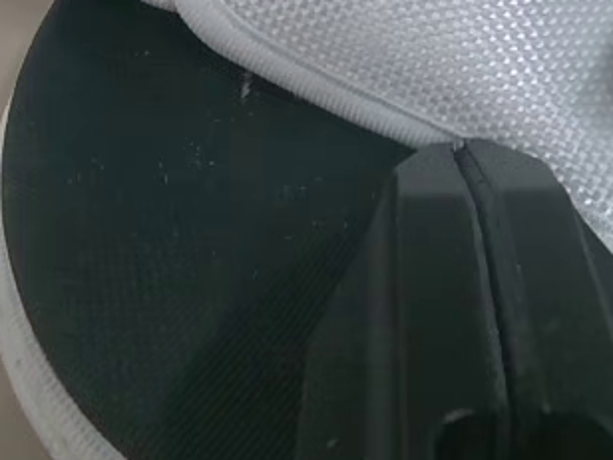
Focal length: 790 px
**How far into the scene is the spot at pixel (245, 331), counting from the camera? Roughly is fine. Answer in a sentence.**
The spot at pixel (245, 331) appears at a camera distance of 10 cm.

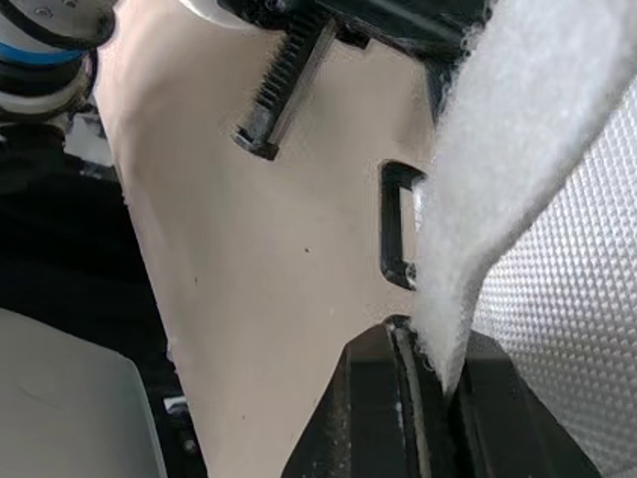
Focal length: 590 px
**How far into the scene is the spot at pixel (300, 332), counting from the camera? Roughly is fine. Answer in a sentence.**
The spot at pixel (300, 332) appears at a camera distance of 22 cm.

